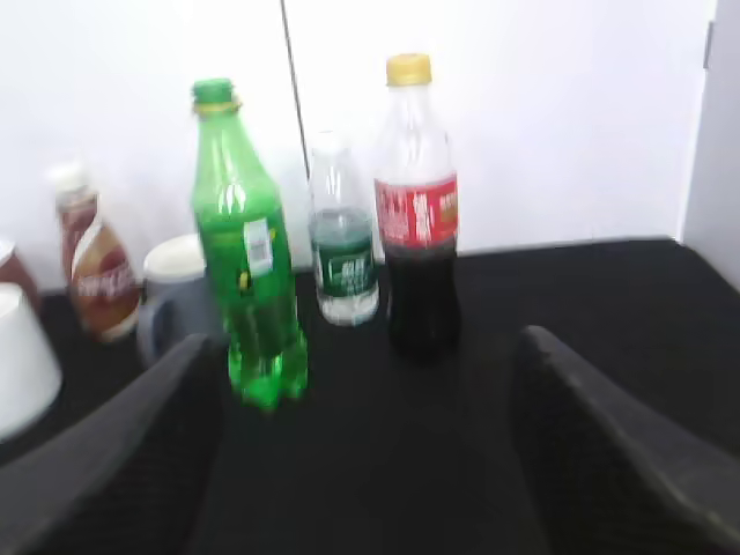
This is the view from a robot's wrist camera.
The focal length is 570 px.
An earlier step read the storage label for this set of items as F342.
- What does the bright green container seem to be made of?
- It seems to be made of see-through green plastic.
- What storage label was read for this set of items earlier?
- The storage label was read as F342.
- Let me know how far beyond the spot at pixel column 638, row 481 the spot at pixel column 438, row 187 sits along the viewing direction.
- 12.6 inches.
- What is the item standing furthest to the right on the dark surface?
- A cola bottle with a red label
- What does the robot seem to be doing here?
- It seems to be facing a group of drinks and cups on a dark surface with its gripper open, perhaps to pick one up.
